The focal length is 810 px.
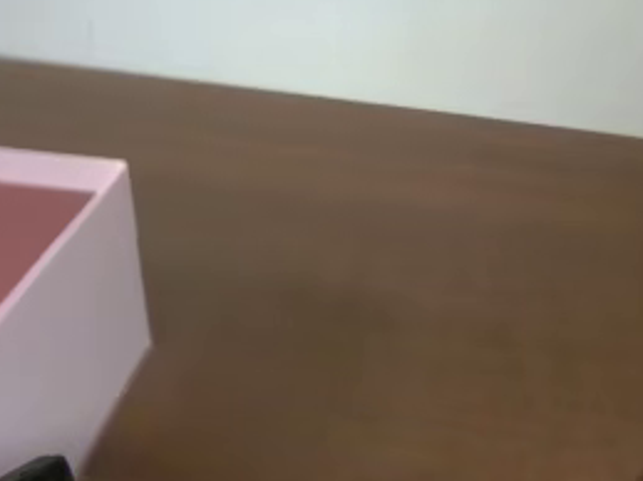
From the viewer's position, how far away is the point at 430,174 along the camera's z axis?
534mm

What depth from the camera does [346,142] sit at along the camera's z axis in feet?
1.879

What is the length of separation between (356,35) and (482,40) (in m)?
0.097

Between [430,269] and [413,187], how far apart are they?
0.093 m

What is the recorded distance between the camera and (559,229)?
475mm

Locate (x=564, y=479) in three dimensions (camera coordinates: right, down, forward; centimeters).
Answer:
(9.7, 9.6, 31.3)

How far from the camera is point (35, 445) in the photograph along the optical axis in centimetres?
28.9

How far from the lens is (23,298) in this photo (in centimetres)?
26.9

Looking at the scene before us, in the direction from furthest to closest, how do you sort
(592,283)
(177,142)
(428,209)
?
(177,142) > (428,209) > (592,283)

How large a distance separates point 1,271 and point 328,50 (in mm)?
329

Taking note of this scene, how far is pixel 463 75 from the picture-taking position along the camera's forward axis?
608 millimetres

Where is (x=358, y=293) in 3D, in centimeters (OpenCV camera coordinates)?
(2.1, 2.7, 42.1)

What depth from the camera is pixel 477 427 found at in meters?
0.338

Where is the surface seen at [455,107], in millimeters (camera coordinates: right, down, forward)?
(106, -104, 623)

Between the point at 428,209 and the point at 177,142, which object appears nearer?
the point at 428,209

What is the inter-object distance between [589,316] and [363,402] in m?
0.133

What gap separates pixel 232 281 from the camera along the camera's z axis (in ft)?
1.413

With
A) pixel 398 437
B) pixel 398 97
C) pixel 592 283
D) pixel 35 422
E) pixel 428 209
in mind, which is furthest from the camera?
pixel 398 97

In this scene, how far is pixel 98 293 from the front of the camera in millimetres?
325

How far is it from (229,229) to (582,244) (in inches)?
8.06

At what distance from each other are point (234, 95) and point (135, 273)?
309 mm

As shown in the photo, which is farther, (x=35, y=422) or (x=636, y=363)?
(x=636, y=363)

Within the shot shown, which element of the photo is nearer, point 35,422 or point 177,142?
point 35,422
